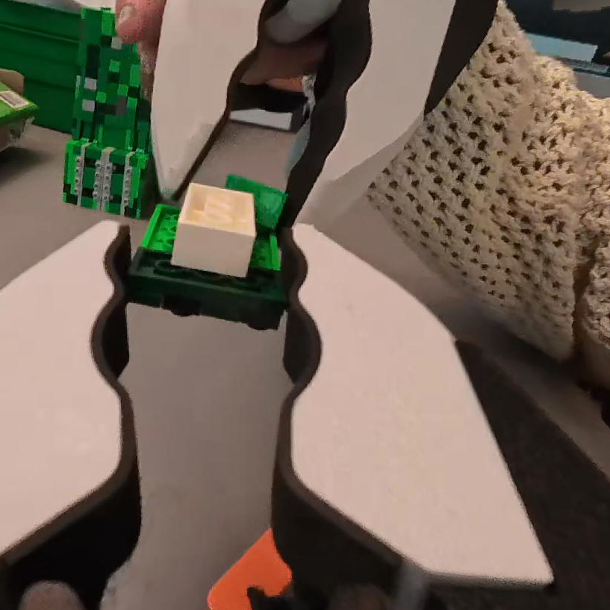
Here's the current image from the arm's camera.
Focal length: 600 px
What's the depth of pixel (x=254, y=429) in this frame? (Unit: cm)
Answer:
Approx. 26.7 centimetres.
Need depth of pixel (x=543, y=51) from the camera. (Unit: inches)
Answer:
Approx. 153.6 inches.
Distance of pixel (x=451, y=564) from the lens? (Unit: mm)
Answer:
Approx. 68 millimetres.
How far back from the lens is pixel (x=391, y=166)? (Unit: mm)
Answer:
Approx. 301 millimetres.
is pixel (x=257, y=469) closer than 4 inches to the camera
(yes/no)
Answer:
No.
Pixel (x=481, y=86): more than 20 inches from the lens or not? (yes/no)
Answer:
No.
